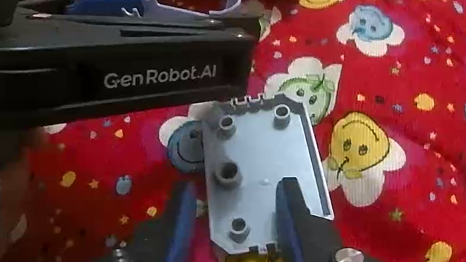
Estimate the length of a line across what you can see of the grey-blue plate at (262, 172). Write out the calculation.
True size ~ 4.5 cm
Opposite edges: (206, 180), (321, 166)
Apparent size = sqrt((321 - 206)**2 + (180 - 166)**2) = 116 px
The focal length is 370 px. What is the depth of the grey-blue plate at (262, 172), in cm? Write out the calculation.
Distance = focal length * true size / apparent size = 370 * 4.5 / 116 = 14.4 cm
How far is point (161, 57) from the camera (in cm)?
9.4
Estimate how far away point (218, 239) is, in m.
0.12
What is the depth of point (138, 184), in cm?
15.2
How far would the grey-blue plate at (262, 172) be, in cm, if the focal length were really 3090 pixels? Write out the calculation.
Distance = focal length * true size / apparent size = 3090 * 4.5 / 116 = 119.9 cm
